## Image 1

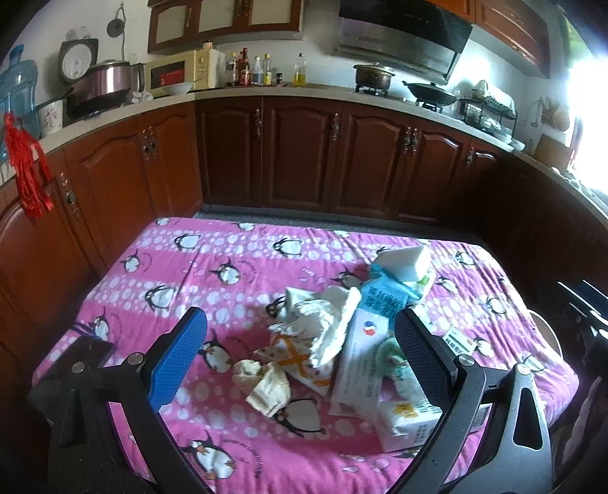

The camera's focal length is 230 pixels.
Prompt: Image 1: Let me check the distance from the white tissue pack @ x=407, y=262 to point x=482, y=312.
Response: 19.5 cm

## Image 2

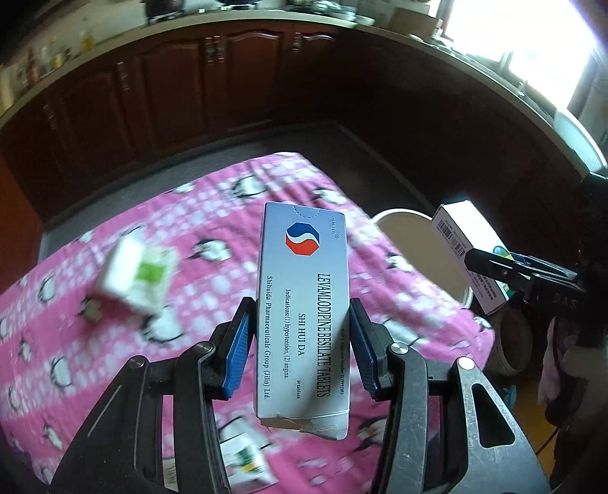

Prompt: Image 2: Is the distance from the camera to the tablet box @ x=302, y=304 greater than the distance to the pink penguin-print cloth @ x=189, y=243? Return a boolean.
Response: false

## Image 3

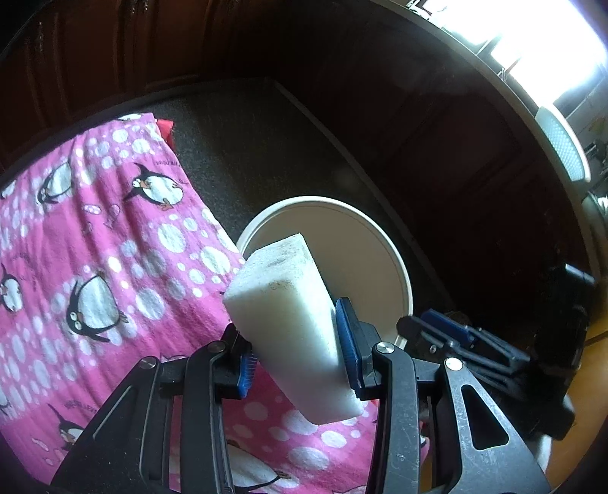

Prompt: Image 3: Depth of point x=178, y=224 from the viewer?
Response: 16.0 cm

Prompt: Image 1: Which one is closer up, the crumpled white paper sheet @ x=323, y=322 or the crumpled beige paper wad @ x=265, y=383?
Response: the crumpled beige paper wad

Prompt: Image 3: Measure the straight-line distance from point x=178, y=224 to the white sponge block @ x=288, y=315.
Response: 13.0 cm

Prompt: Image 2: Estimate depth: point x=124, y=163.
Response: 88.6 cm

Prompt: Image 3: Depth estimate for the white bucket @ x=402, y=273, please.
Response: 35.2 cm

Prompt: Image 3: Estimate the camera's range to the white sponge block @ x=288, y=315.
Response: 7.4 cm

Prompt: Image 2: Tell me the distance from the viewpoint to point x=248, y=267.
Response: 27.1 cm

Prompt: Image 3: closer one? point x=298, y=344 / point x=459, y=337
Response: point x=298, y=344

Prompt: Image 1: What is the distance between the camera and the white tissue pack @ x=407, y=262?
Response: 30.9 cm

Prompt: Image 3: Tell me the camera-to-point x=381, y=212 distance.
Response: 105.6 cm

